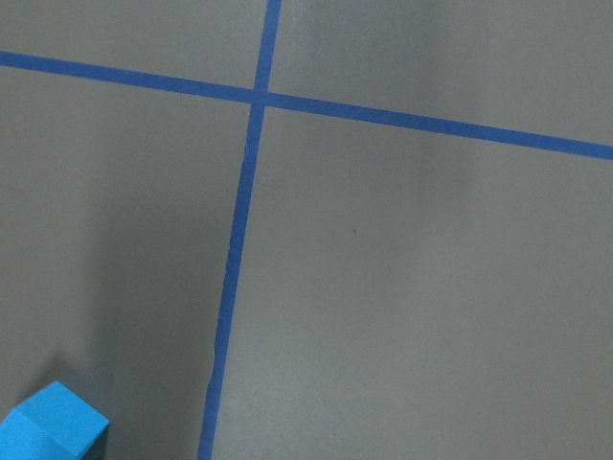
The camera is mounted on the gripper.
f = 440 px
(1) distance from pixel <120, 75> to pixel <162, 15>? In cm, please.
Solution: 5.3
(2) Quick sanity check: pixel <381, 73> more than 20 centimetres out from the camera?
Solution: yes
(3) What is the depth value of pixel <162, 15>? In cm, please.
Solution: 31.9
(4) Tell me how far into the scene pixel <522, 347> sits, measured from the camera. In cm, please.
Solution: 32.8
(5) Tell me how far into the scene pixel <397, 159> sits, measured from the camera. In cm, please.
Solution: 32.5
